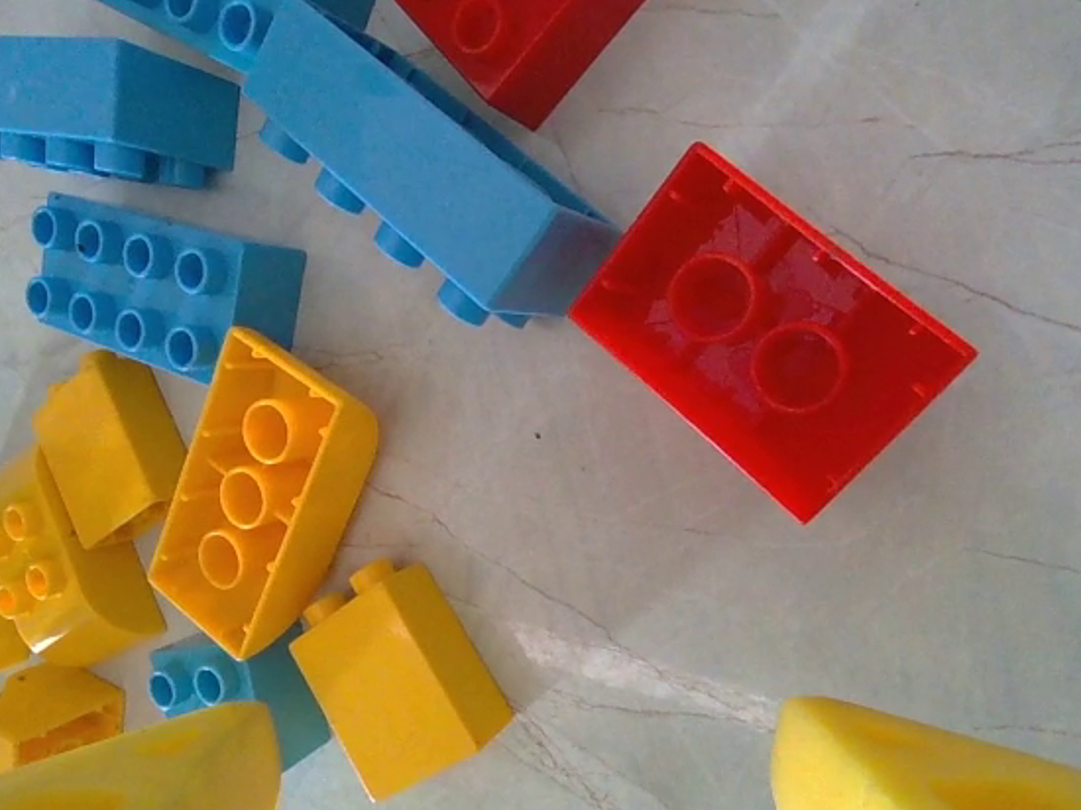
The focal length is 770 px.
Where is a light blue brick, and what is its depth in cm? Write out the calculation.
Pixel: (61, 103)
Edge pixels: (72, 172), (89, 38)
Span in the image = √((89 - 72)² + (172 - 38)²) = 135 px
Actual span ≈ 2.8 cm
Distance = focal length × actual span / span in the image = 770 × 2.8 / 135 = 16.0 cm
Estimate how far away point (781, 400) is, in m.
0.11
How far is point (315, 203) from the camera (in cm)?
16.8
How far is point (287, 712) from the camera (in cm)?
17.5
